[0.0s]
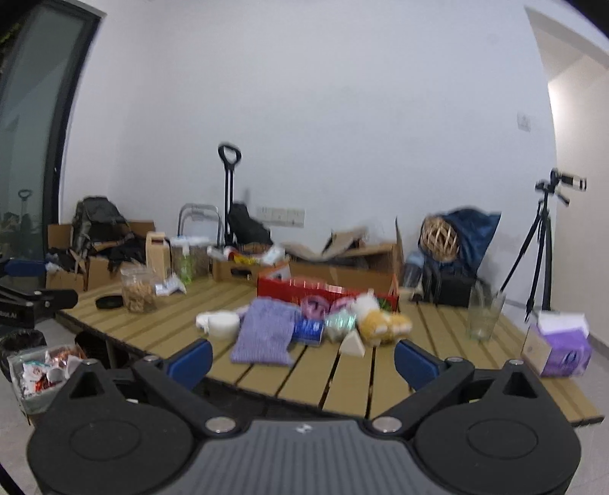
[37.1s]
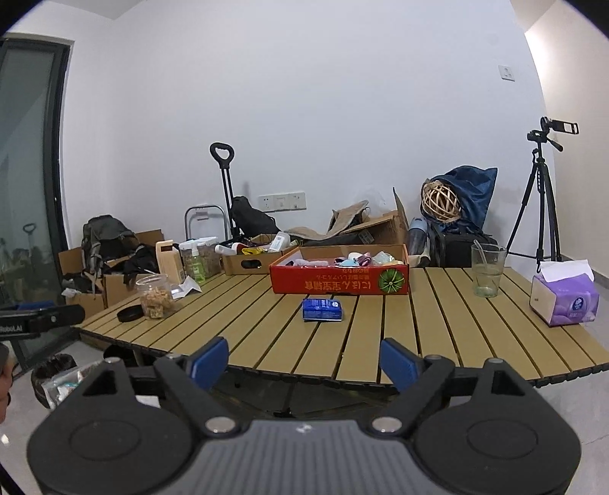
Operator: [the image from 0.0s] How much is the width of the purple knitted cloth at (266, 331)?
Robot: 8.5 cm
